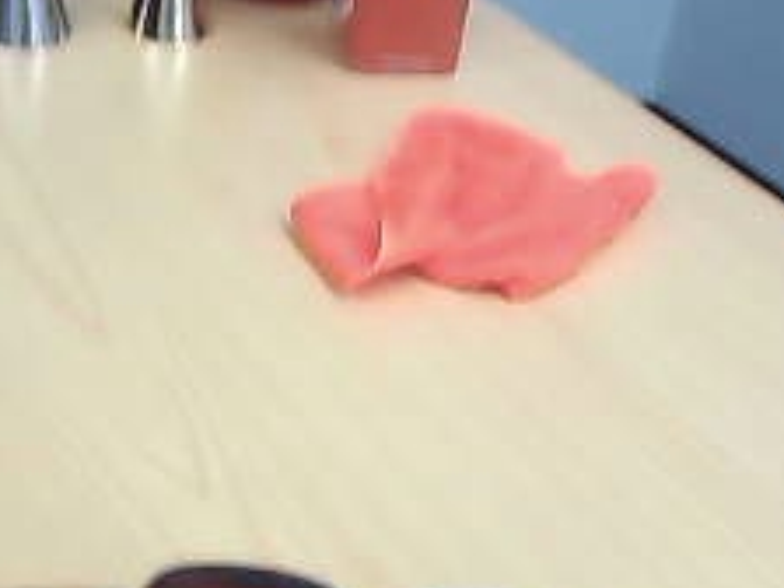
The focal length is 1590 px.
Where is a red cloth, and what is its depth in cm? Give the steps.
Position in the image: (474, 201)
Opposite edges: (303, 193), (635, 213)
Apparent span = √((635 - 303)² + (213 - 193)²) = 333 px
Actual span ≈ 16.1 cm
Distance from the camera = focal length × actual span / apparent span = 1590 × 16.1 / 333 = 76.9 cm
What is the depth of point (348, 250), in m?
0.730
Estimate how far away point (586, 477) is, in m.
0.619
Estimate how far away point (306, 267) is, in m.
0.735
